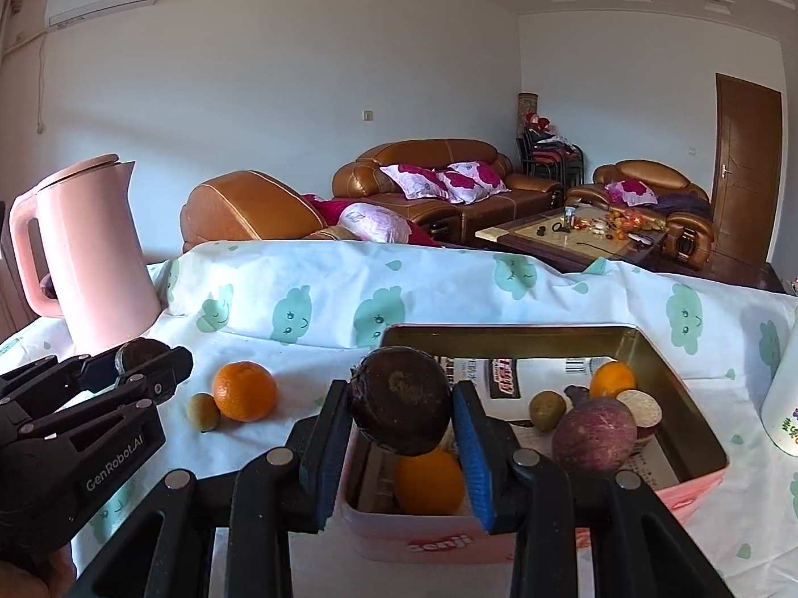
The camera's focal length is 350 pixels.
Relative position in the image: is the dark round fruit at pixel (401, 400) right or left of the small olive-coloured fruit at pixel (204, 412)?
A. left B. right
B.
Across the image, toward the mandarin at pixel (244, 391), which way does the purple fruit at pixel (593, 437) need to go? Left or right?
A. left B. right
A.
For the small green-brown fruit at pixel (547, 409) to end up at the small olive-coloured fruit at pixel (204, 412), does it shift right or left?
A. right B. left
B.
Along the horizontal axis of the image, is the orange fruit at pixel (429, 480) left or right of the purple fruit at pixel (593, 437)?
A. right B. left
B.
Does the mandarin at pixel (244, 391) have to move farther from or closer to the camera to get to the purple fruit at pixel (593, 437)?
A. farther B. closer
B.
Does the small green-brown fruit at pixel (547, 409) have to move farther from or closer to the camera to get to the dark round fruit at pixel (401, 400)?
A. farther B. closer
B.
